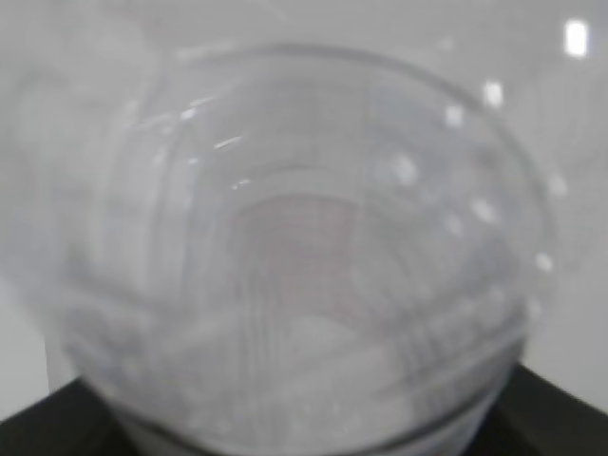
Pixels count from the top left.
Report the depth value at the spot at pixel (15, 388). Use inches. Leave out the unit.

14.6

